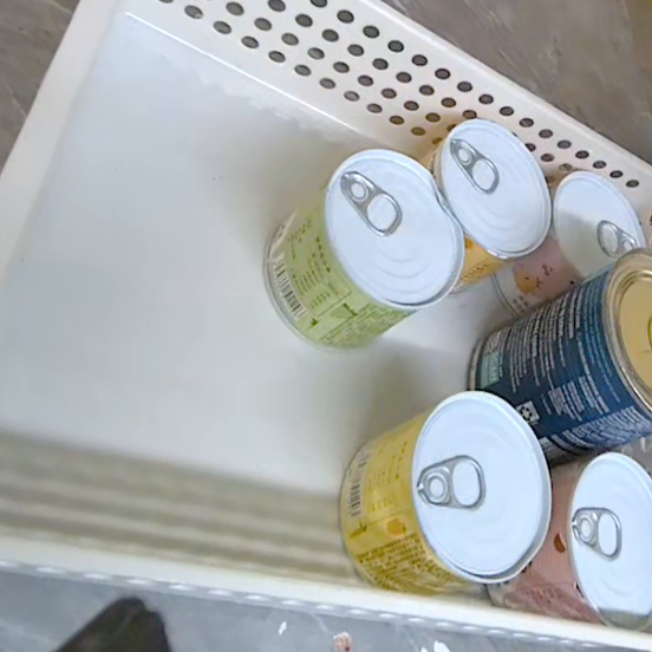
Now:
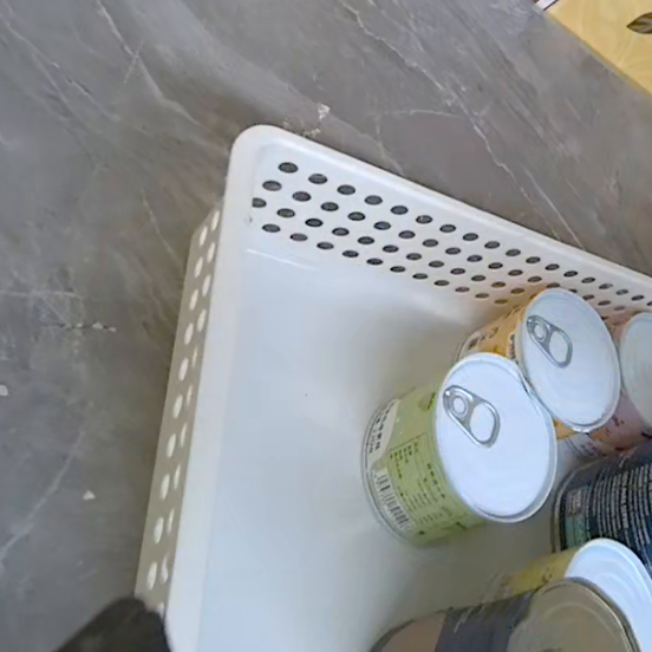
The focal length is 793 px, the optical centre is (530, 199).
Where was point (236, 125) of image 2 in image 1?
hidden
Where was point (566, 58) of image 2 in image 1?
out of view
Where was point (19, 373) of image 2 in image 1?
out of view
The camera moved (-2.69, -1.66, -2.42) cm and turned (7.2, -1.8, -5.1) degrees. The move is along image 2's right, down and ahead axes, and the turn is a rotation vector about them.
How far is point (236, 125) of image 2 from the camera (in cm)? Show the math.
In image 1: hidden, so can't triangulate
Depth by eye ≈ 43.1 cm
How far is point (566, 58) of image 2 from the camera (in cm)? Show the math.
In image 1: out of view, so can't triangulate
Depth by eye ≈ 69.9 cm
